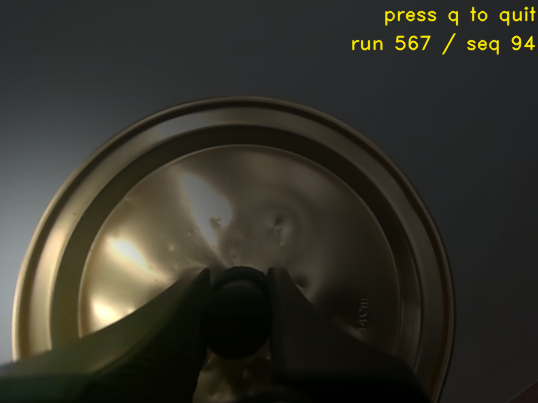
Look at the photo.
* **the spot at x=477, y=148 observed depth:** 34.8 cm.
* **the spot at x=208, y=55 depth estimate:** 30.7 cm.
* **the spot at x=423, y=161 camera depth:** 34.1 cm.
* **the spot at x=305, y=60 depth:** 31.1 cm.
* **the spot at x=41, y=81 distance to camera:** 30.1 cm.
